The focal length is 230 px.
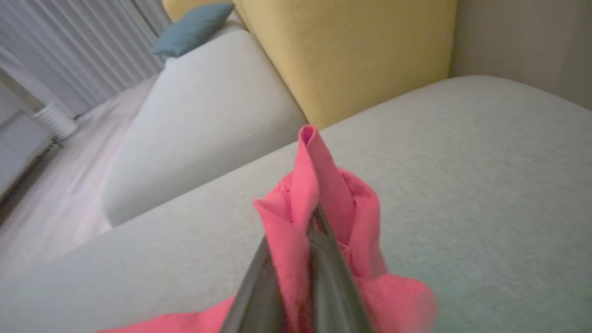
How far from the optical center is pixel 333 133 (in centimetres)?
36.1

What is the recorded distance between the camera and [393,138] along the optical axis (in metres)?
0.299

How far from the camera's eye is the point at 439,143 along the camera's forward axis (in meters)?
0.267

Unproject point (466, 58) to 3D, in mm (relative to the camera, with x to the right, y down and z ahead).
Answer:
(325, -242, 422)

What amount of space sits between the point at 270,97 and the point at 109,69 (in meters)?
3.657

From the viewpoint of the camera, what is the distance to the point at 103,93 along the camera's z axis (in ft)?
10.196

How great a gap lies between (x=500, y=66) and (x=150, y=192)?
73.7 cm

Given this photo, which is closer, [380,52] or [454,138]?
[454,138]

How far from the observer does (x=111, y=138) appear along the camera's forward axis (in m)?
1.934

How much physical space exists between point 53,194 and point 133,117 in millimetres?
896

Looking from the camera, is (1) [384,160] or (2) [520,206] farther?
(1) [384,160]

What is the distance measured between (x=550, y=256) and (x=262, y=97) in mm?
568

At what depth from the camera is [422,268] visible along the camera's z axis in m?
0.184

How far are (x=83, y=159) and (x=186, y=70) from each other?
1634mm

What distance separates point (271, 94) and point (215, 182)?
0.307 meters

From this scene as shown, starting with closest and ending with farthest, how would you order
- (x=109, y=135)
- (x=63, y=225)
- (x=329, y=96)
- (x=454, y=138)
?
1. (x=454, y=138)
2. (x=329, y=96)
3. (x=63, y=225)
4. (x=109, y=135)

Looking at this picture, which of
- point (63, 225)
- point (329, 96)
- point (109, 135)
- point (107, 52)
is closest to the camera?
point (329, 96)

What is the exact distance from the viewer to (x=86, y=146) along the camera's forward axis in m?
2.071

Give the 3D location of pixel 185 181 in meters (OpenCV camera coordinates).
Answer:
(-0.254, -0.007, 0.520)

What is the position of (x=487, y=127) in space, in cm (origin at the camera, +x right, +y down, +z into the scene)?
(22.6, -6.8, 26.2)

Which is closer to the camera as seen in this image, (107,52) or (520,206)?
(520,206)

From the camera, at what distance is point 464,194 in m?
0.214

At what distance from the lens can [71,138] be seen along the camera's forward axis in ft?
8.269
